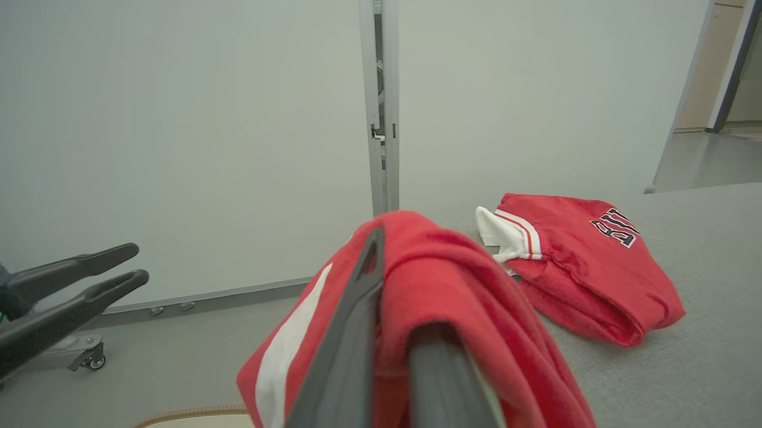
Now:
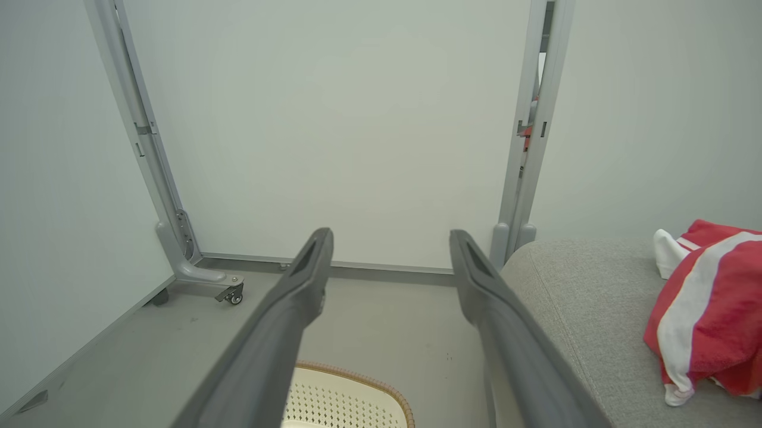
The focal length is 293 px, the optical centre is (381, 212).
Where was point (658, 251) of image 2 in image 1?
[480, 223]
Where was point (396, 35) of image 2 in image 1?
[235, 46]
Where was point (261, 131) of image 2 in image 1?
[92, 160]
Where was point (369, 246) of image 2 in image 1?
[251, 268]
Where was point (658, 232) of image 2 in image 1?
[478, 208]
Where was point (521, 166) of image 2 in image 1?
[383, 168]
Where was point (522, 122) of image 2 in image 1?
[374, 126]
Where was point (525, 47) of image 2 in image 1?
[363, 56]
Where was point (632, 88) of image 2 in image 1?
[458, 87]
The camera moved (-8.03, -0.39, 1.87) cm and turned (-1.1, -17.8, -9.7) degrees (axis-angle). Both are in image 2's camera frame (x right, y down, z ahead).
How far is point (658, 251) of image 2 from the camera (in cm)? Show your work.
Match in image 1: (480, 223)
Lens distortion: too large to triangulate
Estimated depth ≈ 36.2 cm
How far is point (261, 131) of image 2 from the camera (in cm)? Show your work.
Match in image 1: (92, 160)
Lens distortion: too large to triangulate
Estimated depth ≈ 75.9 cm
